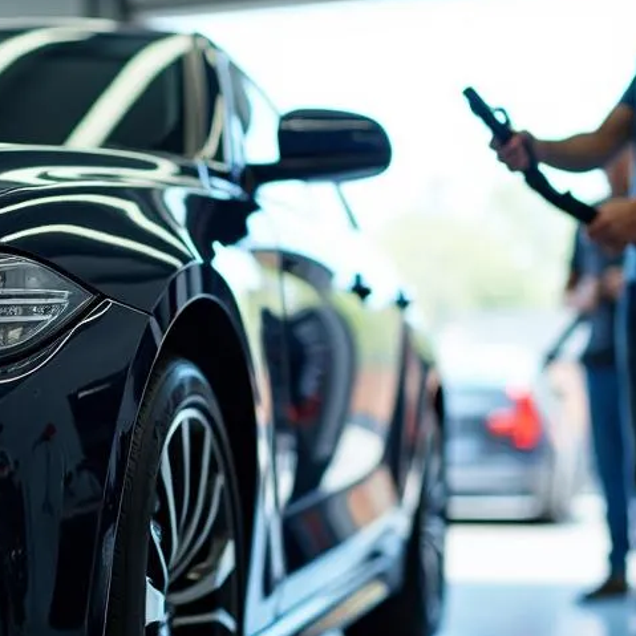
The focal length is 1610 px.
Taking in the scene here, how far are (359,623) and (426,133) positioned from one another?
4.82 ft

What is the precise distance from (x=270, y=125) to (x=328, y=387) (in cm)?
55

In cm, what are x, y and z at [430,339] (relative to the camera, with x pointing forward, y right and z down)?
(432, 30, 6)

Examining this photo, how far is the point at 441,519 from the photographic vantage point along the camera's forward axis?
4.49 m

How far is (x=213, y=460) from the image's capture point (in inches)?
82.6

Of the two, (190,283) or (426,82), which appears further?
(426,82)

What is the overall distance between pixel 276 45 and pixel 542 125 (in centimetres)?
783

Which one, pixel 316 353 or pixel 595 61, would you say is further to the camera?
pixel 595 61

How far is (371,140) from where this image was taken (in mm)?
2629

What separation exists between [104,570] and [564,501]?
792 cm

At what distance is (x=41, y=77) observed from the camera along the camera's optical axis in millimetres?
2657

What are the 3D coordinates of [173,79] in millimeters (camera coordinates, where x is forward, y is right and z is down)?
(2657, -239, -394)

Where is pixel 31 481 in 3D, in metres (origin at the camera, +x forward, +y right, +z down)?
(1.54, -0.28, 0.16)

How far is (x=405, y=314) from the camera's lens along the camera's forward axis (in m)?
3.91

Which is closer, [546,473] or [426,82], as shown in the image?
[426,82]

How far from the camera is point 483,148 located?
130 inches

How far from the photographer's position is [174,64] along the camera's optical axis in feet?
8.87

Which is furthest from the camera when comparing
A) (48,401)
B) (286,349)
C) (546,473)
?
(546,473)

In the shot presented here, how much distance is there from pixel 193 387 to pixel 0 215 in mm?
419

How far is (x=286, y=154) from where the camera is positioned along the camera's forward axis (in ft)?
8.62

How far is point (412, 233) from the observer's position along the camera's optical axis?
1616 cm

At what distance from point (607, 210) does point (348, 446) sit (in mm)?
676

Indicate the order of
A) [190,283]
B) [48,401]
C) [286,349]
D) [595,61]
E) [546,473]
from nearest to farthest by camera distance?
[48,401] < [190,283] < [286,349] < [546,473] < [595,61]
